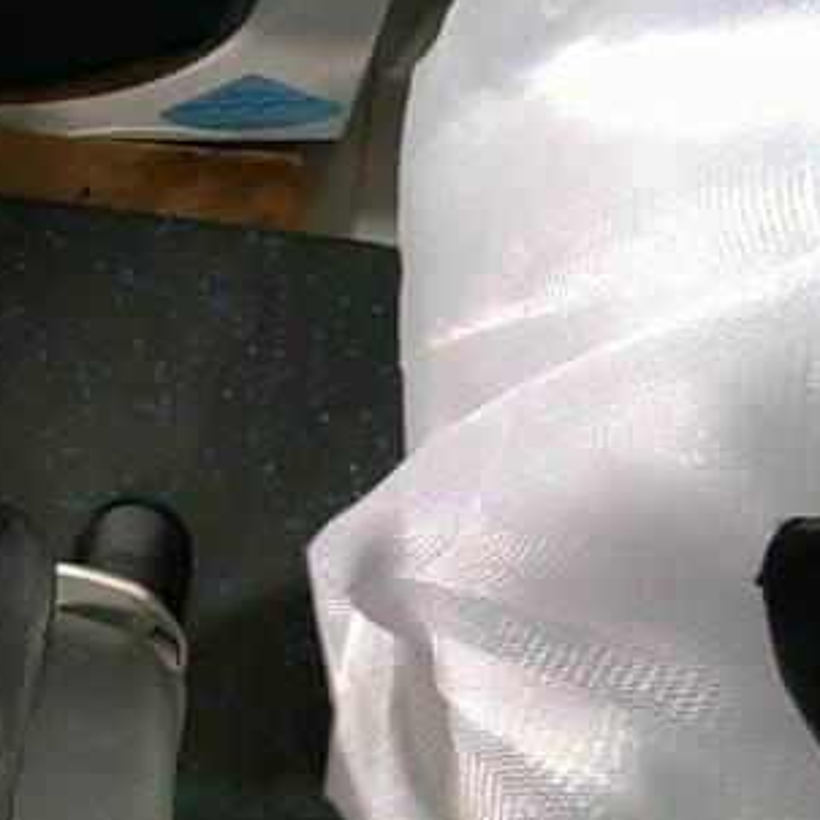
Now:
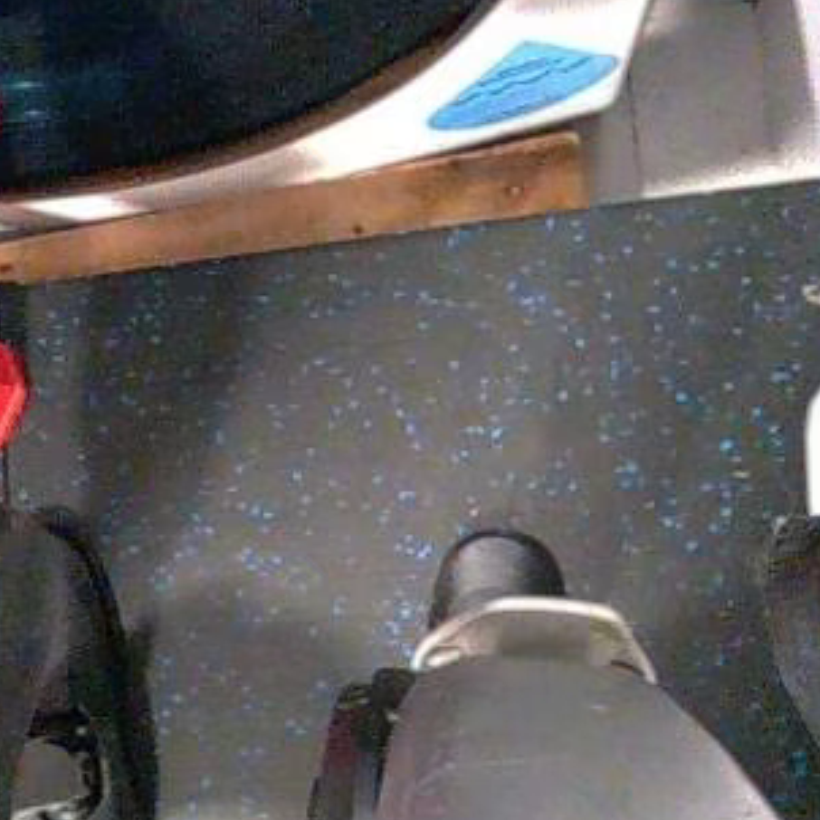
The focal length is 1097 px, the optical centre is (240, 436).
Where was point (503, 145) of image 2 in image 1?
[234, 150]
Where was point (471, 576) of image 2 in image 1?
[110, 537]
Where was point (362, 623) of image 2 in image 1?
hidden
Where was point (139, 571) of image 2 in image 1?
out of view
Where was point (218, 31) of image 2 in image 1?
out of view
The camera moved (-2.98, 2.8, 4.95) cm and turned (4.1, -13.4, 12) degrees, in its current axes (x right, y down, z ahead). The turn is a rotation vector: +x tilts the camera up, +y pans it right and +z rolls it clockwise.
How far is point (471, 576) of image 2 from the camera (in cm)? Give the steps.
Match in image 1: (110, 537)
Lens distortion: small
Corrected for the turn = (110, 537) rotated by (-4.1, 13.4, -12) degrees = (399, 615)
Shift in x = 399 - 471 = -72 px
Pixels from centre = 399 - 240 = 159 px
Depth = (focal length * move right - pixels from centre * move ahead) / shift = (1097 * (-2.98) - 159 * 4.95) / (-72) = (-3269.06 - 787.05) / (-72) = -4056.11 / (-72) = 56.3 cm
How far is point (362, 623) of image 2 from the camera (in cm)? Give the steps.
Match in image 1: hidden, so can't triangulate
Depth ~ 59.8 cm
